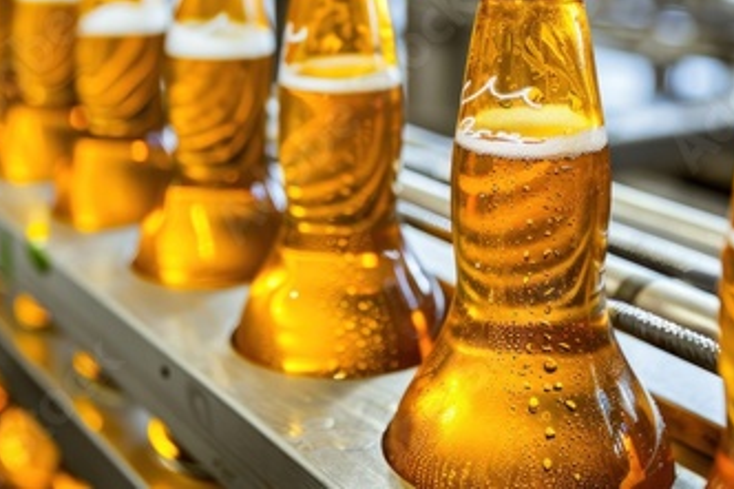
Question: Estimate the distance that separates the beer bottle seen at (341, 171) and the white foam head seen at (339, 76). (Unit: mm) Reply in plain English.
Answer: Measured in 3D, the distance from the beer bottle seen at (341, 171) to the white foam head seen at (339, 76) is 29 millimeters.

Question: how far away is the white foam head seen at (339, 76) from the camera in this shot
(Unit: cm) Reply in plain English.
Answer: The z-distance from the camera to the white foam head seen at (339, 76) is 55.8 centimeters.

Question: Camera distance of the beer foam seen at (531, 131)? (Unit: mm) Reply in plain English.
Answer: The estimated depth of the beer foam seen at (531, 131) from the camera is 475 millimeters.

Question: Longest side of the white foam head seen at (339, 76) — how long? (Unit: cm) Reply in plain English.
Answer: A ruler laid along the white foam head seen at (339, 76) would read about 3.7 centimeters.

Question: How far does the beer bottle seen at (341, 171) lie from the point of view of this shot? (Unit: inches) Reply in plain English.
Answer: The beer bottle seen at (341, 171) sits 22.1 inches from the camera.

